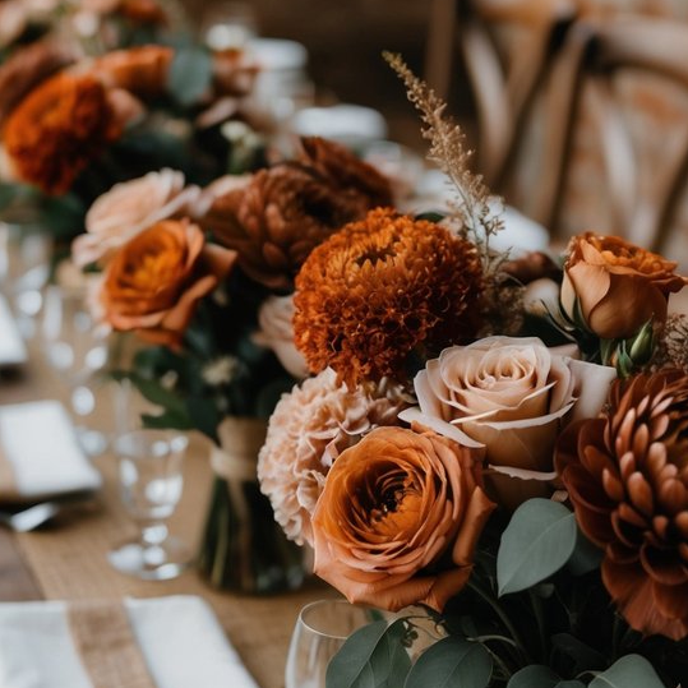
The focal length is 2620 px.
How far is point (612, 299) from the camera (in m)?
1.344
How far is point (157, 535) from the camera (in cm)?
189.0
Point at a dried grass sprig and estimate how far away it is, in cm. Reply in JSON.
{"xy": [467, 195], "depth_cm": 139.0}
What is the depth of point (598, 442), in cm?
125.6
